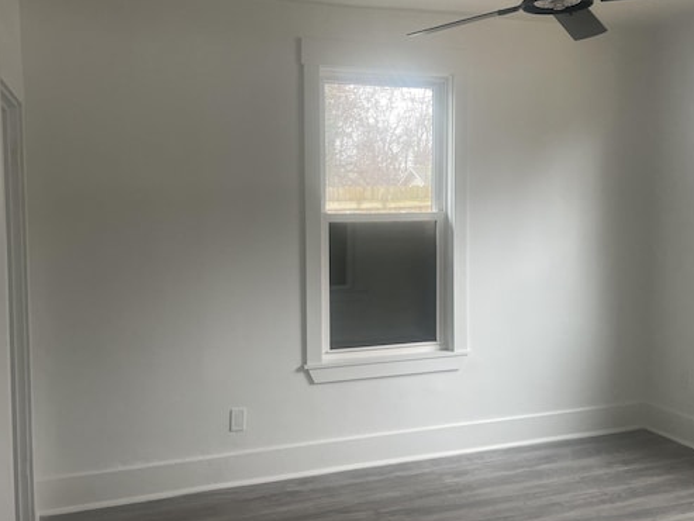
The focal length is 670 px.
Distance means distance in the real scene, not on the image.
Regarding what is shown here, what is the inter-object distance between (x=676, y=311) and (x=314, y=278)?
7.76ft

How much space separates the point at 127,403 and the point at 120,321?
42cm

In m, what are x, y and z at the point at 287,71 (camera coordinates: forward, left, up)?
(3.60, 0.32, 1.02)

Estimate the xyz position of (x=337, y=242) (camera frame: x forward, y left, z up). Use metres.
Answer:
(3.87, 0.06, 0.10)

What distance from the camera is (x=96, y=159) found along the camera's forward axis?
10.8 feet

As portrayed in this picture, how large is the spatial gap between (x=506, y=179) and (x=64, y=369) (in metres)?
2.69

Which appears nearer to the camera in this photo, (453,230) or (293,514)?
(293,514)

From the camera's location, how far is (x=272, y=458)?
3.71 m

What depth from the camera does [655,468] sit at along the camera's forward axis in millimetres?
3870

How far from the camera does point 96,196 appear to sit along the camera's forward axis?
330 centimetres

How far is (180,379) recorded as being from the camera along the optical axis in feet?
11.5

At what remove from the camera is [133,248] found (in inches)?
133

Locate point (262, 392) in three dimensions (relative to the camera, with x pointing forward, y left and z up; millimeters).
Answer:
(3679, 460, -715)

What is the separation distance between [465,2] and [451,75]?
44 centimetres

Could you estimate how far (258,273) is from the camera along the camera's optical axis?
143 inches

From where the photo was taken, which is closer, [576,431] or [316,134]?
[316,134]

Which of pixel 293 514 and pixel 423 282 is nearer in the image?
pixel 293 514

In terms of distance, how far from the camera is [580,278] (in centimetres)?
434

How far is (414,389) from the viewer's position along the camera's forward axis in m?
4.01

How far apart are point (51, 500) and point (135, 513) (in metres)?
0.41

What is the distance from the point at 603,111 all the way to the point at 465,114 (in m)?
0.99
